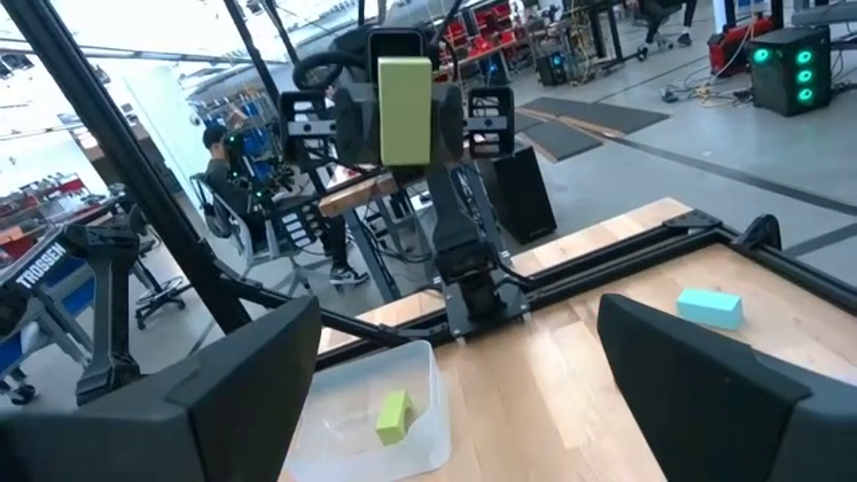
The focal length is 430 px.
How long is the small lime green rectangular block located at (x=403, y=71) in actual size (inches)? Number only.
2.5

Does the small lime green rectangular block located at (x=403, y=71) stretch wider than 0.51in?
yep

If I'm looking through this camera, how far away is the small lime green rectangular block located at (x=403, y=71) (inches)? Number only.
10.3

